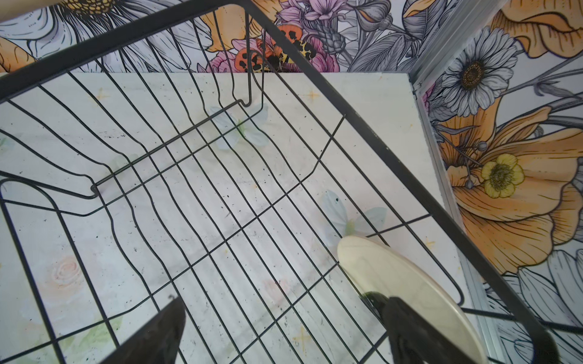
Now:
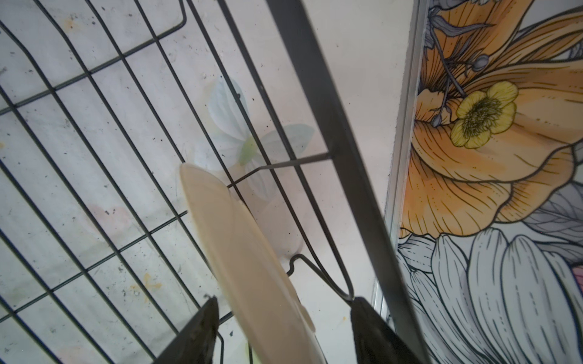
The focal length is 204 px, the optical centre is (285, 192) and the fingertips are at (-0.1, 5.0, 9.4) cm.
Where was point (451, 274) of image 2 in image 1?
[547, 302]
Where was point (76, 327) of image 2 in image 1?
out of view
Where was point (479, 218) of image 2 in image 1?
[542, 246]
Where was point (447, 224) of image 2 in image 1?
[519, 258]
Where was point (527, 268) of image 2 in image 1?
out of view
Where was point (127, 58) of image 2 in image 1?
[288, 194]
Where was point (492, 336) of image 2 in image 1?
out of view
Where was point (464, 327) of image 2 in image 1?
out of view
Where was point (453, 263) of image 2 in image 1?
[543, 290]
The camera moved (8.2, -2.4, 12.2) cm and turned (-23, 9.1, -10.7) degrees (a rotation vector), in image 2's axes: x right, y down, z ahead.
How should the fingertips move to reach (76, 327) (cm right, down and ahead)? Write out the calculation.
In image 1: out of view, so can't triangulate
Depth by eye: about 18.1 cm
Right of the camera: about -18.6 cm
Down from the camera: about 11.2 cm
From the fingertips = (right, down, depth) - fingertips = (-18.6, 11.2, 18.1) - (-0.1, 5.0, 9.4) = (-18.5, 6.2, 8.7) cm
Would the fingertips close on that exact spot? no
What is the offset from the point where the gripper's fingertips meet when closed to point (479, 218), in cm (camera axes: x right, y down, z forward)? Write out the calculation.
In image 1: (542, 246)
Lens distortion: small, but non-square pixels can throw off triangulation
Depth by eye: about 21.3 cm
Right of the camera: about 20.3 cm
Down from the camera: about 2.5 cm
From the fingertips = (right, down, depth) - fingertips = (20.3, 2.5, 21.3) - (-0.1, 5.0, 9.4) = (20.4, -2.5, 11.9) cm
Would the fingertips close on that exact spot? no
